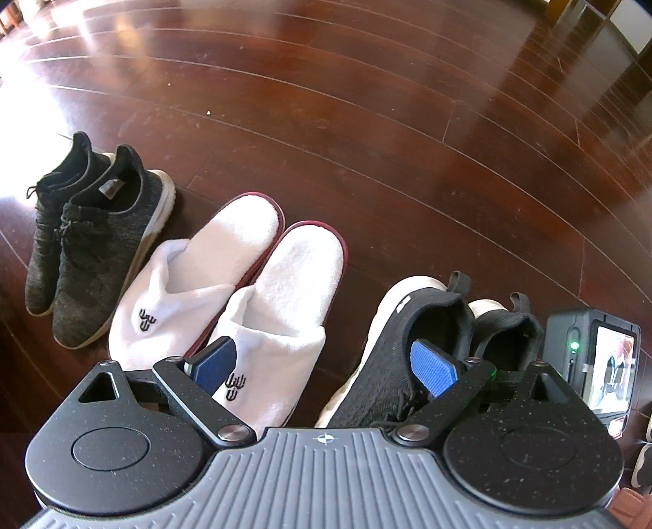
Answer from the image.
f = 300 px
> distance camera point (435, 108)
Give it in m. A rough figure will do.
0.40 m
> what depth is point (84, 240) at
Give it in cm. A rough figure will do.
26 cm
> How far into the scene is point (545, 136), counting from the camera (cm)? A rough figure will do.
41 cm
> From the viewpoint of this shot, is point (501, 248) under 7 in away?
No
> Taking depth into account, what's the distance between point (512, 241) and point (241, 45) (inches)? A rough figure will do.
22 in
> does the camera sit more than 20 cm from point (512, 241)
Yes
